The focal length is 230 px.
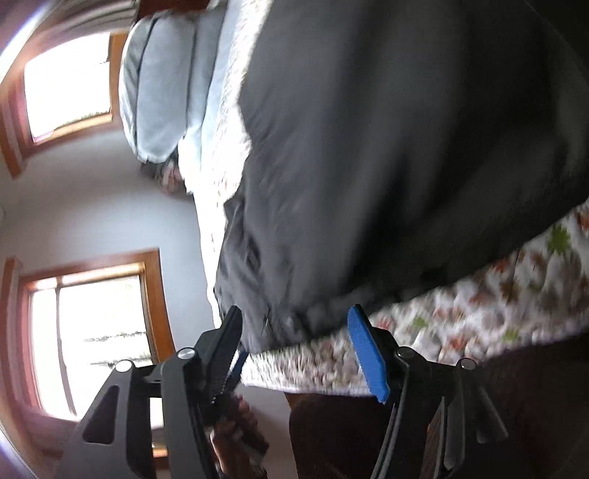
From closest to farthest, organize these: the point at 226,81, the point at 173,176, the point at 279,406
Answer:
the point at 226,81, the point at 279,406, the point at 173,176

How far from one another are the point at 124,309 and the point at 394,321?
6.064 feet

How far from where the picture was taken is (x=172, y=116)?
2.380ft

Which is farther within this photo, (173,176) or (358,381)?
(173,176)

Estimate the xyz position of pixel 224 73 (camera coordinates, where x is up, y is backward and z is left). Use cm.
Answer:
(54.2, -51.0, 21.1)

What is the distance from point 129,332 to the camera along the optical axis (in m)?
1.262

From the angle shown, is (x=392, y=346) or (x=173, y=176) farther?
(x=173, y=176)

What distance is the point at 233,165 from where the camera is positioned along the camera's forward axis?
48.1cm

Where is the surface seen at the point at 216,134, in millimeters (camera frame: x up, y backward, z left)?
(386, -650, 256)

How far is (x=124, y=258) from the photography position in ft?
4.735

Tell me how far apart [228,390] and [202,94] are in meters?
0.997

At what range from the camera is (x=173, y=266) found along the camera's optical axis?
159.6 cm

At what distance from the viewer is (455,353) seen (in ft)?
0.308

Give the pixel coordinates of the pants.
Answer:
[387,148]

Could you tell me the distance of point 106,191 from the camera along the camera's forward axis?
5.375ft

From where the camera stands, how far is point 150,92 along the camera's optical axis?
595mm

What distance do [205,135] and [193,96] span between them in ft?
0.644

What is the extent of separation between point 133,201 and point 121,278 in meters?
0.756
